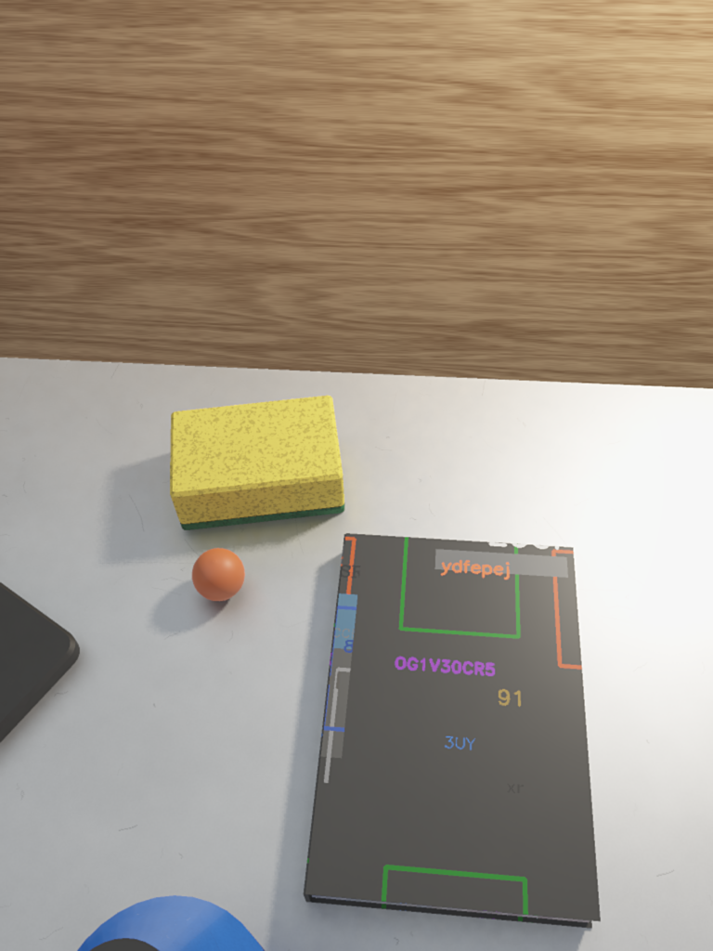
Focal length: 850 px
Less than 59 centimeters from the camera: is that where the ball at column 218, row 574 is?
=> Yes
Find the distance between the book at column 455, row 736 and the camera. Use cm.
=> About 39.3 centimeters
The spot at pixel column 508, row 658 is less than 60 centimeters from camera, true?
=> Yes
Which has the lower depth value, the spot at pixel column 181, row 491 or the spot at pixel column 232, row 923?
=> The spot at pixel column 232, row 923
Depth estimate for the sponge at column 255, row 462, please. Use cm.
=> About 46.7 centimeters
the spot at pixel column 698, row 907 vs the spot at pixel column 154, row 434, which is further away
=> The spot at pixel column 154, row 434
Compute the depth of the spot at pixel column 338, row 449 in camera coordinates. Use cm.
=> About 47.3 centimeters
